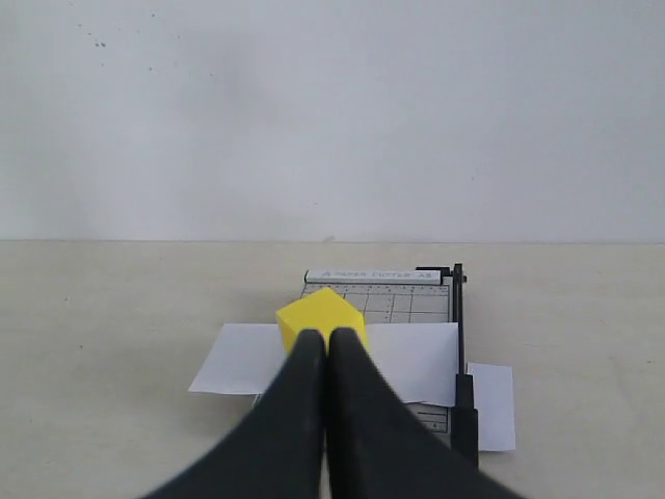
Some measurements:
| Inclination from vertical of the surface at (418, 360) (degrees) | 89° |
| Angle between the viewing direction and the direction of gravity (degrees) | 59° |
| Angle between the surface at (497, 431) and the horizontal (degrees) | 3° |
